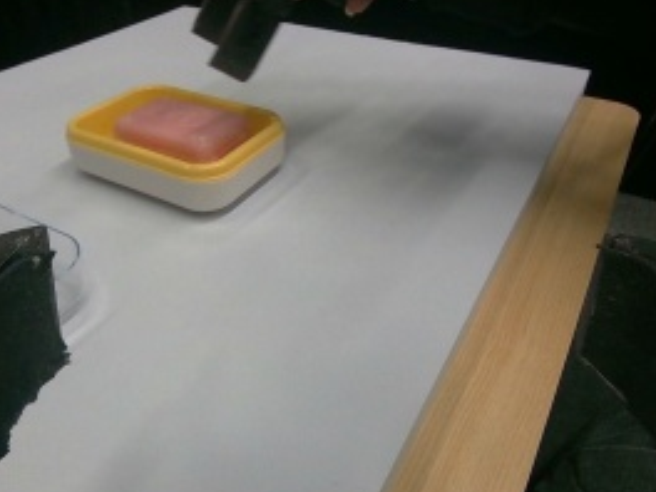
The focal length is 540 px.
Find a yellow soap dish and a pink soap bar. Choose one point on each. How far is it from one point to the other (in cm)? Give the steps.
Yellow soap dish: pixel (200, 185), depth ≈ 31.2 cm
Pink soap bar: pixel (190, 130), depth ≈ 33.2 cm
Gap across the image ≈ 3.6 cm
Depth gap = 33.2 − 31.2 = 2.0 cm
Distance = √(gap across the image² + depth gap²) = √(3.6² + 2.0²) = 4.1 cm
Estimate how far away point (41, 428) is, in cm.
21.1
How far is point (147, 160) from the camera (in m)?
0.320
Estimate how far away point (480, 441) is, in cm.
22.1
